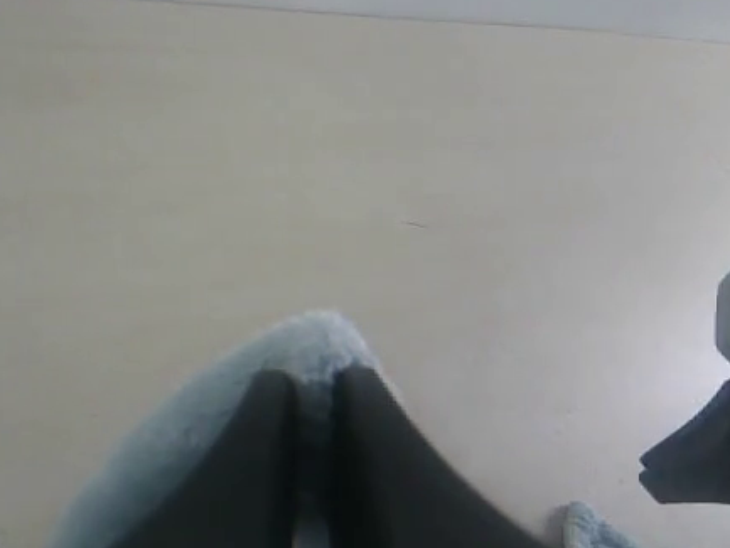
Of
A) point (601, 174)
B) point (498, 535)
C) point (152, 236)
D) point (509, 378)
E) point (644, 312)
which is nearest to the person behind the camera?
point (498, 535)

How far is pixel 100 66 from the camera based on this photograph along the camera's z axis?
22.74 inches

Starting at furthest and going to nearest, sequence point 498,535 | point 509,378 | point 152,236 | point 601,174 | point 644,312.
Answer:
point 601,174
point 644,312
point 509,378
point 152,236
point 498,535

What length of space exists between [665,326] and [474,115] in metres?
0.245

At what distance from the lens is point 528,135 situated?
31.02 inches

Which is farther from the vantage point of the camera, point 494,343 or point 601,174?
point 601,174

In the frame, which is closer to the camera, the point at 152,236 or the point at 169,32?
the point at 152,236

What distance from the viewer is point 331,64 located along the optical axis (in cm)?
71.0

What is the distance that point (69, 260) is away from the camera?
473 mm

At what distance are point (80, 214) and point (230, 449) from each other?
437mm

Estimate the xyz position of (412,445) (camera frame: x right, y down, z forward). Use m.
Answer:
(0.005, 0.019, 0.093)

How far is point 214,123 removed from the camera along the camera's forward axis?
59.7cm

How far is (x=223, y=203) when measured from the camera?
555mm

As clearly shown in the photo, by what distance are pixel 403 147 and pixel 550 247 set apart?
5.78 inches

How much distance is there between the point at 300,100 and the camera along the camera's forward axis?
66.0cm

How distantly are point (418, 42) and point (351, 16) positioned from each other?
0.247ft

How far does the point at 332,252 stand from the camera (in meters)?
0.576

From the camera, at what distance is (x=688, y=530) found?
0.582 m

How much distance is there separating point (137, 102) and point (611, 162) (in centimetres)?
47.4

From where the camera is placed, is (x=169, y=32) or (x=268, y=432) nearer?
(x=268, y=432)

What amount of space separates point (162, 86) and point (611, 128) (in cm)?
48.6

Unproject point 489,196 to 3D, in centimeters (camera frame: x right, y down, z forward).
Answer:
(10.4, -6.5, 70.1)

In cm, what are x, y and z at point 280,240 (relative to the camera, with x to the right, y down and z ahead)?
(-5.7, -2.3, 55.9)
